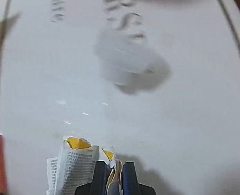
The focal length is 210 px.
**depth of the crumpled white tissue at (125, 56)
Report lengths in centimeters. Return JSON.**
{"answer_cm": 16.2}

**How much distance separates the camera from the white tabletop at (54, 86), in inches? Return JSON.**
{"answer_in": 7.0}

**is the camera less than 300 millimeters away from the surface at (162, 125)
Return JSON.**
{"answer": true}

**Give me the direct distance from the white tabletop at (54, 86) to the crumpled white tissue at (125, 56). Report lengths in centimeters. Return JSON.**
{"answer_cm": 6.6}

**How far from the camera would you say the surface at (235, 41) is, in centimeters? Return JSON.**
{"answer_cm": 14.9}

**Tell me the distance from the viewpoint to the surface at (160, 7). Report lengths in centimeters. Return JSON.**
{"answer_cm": 17.3}

